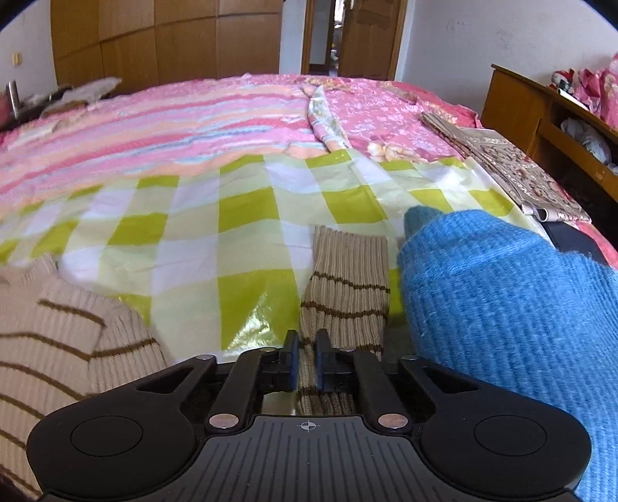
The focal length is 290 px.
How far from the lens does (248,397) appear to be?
6.5cm

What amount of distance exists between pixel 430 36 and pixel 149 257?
2.763 meters

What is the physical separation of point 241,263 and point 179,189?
164mm

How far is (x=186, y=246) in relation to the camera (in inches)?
9.06

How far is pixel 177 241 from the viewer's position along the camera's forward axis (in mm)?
236

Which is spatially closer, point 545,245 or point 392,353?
point 545,245

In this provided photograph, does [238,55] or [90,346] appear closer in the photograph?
[90,346]

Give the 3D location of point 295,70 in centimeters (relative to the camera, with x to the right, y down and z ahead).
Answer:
(-11.1, -156.9, 191.8)

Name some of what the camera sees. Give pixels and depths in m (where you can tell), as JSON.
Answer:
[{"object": "wooden cabinet", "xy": [548, 116]}, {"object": "blue knitted garment", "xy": [514, 309], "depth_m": 0.094}, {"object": "patterned cloth", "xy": [514, 173], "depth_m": 0.458}, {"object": "checked sheet", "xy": [194, 228], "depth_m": 0.250}]

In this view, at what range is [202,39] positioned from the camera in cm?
134.4

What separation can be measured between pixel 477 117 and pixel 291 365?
0.882 m

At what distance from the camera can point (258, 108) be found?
0.513m

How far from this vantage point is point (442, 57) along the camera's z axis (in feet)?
5.573

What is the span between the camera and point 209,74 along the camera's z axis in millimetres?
1551

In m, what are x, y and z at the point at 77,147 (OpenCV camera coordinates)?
(-0.486, -0.252, 0.418)

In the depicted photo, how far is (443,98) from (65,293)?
2.527 metres

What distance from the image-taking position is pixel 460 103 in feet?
5.540

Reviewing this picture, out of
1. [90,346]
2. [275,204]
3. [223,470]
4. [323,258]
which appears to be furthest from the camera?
[275,204]
